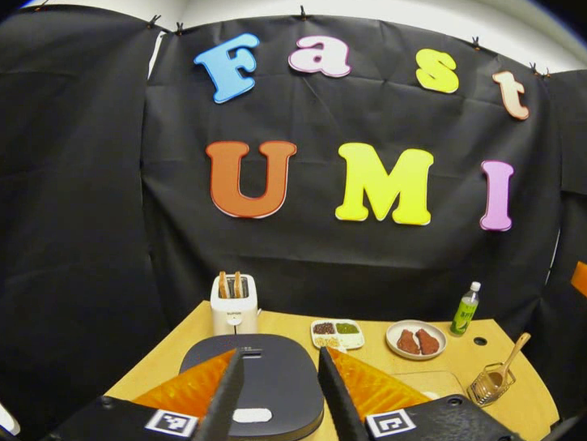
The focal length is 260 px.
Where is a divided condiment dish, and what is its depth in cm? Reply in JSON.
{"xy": [338, 334], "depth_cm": 67.3}
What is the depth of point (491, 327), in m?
0.627
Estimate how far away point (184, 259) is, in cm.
90.5
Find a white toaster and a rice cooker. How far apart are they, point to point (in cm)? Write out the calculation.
White toaster: at (234, 305), depth ≈ 56.4 cm
Rice cooker: at (268, 372), depth ≈ 31.9 cm
Difference across the image ≈ 10.4 cm
Depth difference = 56.4 - 31.9 = 24.5 cm
Total distance = sqrt(difference across the image^2 + depth difference^2) = sqrt(10.4^2 + 24.5^2) = 26.6 cm
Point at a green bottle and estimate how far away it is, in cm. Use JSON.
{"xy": [465, 309], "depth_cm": 58.8}
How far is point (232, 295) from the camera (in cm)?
65.6
